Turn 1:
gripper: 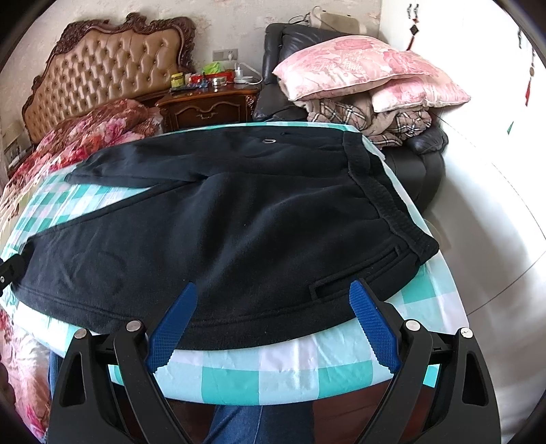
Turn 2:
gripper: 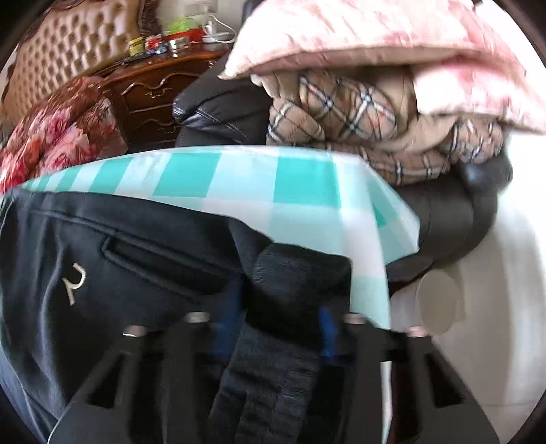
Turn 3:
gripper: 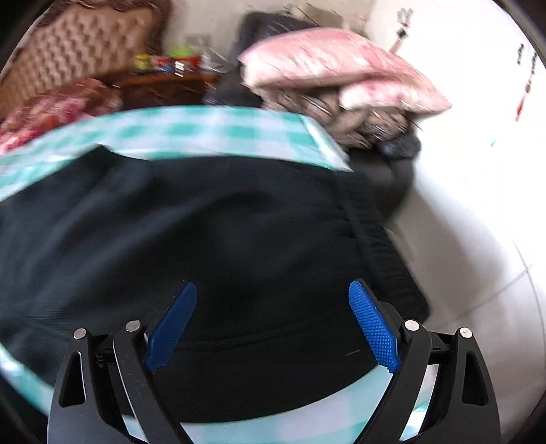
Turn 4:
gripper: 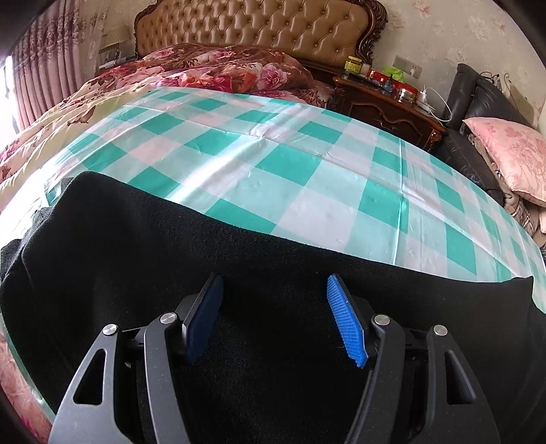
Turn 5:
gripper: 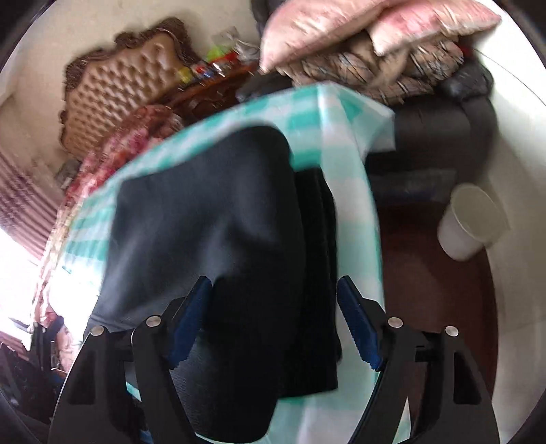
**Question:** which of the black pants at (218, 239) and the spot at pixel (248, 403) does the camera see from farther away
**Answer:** the black pants at (218, 239)

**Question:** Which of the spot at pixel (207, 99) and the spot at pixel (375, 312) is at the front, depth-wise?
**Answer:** the spot at pixel (375, 312)

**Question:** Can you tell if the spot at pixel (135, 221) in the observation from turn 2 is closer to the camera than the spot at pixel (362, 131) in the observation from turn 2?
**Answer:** yes

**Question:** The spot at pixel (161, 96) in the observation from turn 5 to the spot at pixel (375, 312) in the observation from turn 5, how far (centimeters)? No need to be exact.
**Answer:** 179 cm

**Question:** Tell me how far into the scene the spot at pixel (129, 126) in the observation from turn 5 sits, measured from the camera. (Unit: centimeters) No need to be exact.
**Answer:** 111 cm

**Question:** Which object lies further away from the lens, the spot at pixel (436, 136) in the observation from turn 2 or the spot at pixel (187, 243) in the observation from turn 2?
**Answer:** the spot at pixel (436, 136) in the observation from turn 2

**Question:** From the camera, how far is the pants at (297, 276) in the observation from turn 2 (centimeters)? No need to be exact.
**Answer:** 11 cm

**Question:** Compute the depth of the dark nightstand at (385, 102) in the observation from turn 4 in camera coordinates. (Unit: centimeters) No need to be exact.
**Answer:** 72 cm

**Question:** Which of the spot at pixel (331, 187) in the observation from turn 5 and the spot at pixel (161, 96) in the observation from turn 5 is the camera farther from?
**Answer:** the spot at pixel (161, 96) in the observation from turn 5

